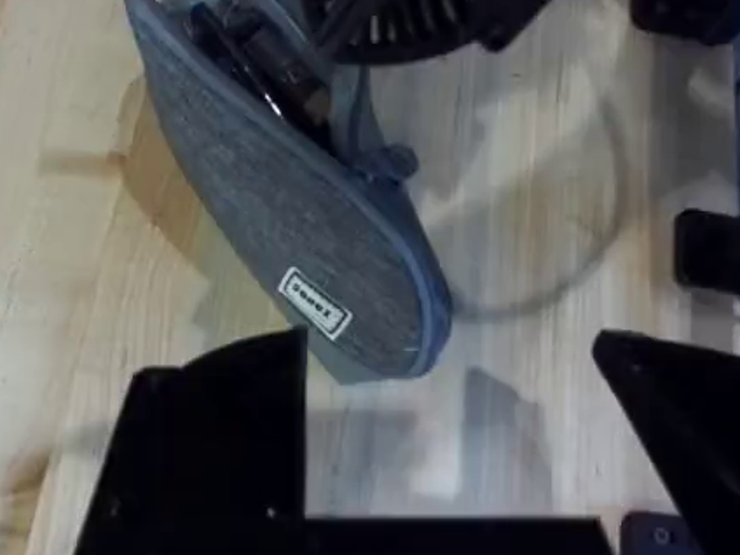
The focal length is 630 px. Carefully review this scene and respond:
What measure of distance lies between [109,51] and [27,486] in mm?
244

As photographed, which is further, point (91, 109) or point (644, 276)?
point (644, 276)

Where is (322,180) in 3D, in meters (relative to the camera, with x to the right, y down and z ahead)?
(-0.020, -0.040, 0.263)

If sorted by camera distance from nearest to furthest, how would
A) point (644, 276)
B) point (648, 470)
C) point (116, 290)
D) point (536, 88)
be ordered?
1. point (116, 290)
2. point (648, 470)
3. point (644, 276)
4. point (536, 88)

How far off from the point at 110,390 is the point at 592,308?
263mm

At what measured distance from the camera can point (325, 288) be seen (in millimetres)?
288

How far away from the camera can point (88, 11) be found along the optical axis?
36.8 cm

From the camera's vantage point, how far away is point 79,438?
0.974 ft

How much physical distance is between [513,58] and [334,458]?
0.268 metres

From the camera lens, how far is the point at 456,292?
356 millimetres

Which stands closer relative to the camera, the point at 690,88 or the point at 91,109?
the point at 91,109

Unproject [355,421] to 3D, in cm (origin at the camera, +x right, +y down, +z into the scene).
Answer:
(-0.8, 7.4, 32.4)

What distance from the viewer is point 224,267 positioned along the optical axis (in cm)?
33.6

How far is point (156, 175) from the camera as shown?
0.345 metres

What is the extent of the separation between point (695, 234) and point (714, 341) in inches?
2.42

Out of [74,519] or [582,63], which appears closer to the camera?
[74,519]

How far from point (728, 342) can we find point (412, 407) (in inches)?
7.35

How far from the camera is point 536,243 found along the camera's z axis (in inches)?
14.74

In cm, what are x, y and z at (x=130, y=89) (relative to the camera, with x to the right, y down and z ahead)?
(-13.8, -10.8, 35.7)

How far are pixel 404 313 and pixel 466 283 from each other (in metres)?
0.092

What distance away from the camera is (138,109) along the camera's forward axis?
355mm

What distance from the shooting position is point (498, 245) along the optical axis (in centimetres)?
37.0

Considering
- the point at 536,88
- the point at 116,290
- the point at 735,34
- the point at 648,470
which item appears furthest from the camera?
the point at 735,34
